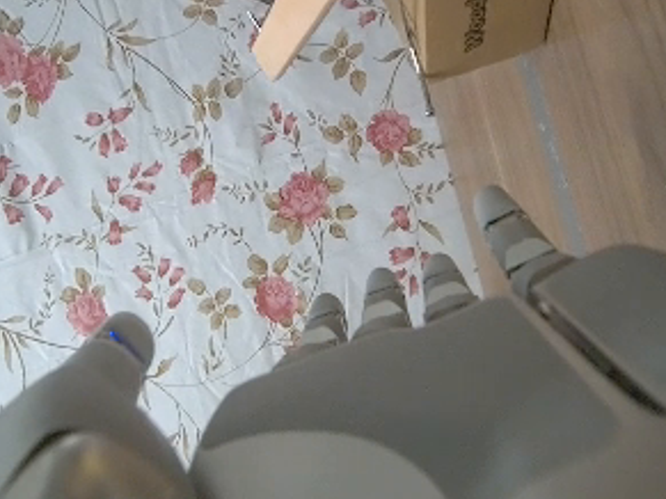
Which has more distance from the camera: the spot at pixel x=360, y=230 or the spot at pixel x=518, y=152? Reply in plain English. The spot at pixel x=360, y=230 is further away.
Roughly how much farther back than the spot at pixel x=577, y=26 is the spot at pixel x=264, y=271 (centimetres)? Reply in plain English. My estimate is 34.4 centimeters.
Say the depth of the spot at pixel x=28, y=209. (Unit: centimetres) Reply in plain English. 58.5 centimeters or so.
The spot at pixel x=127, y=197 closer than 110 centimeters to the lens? Yes
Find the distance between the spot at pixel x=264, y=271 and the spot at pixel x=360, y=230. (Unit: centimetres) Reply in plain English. Just about 11.8 centimeters.
